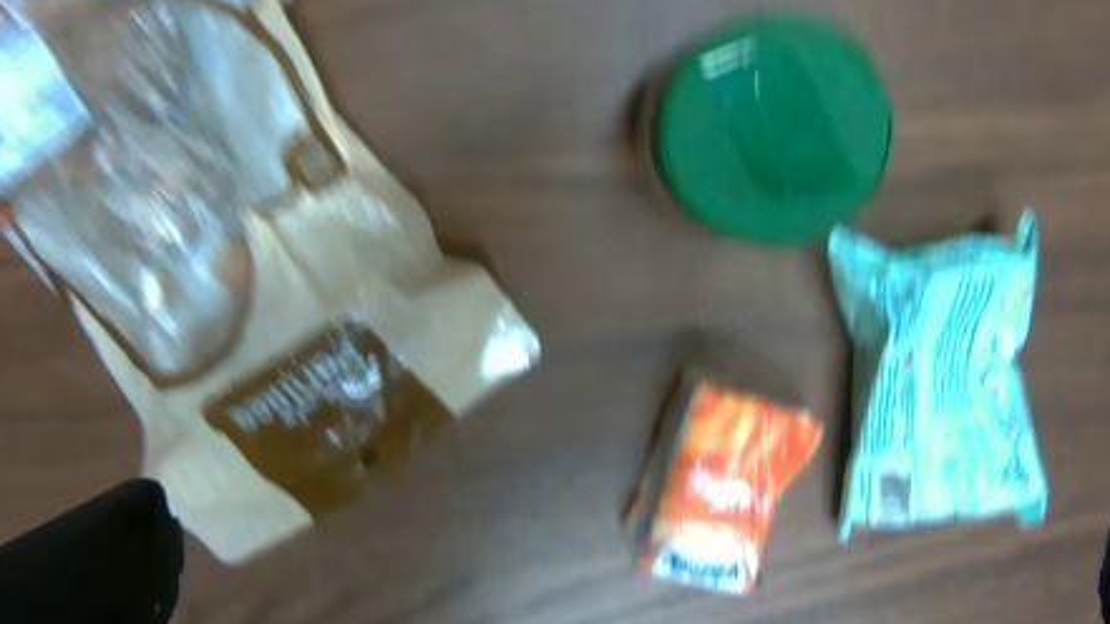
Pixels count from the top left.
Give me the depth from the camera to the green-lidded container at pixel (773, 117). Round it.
About 23 centimetres.
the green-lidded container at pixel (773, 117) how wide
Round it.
7 centimetres or so.
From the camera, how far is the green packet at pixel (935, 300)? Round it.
Close to 28 centimetres.
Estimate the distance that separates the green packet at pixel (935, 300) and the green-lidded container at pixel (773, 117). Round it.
Looks like 10 centimetres.
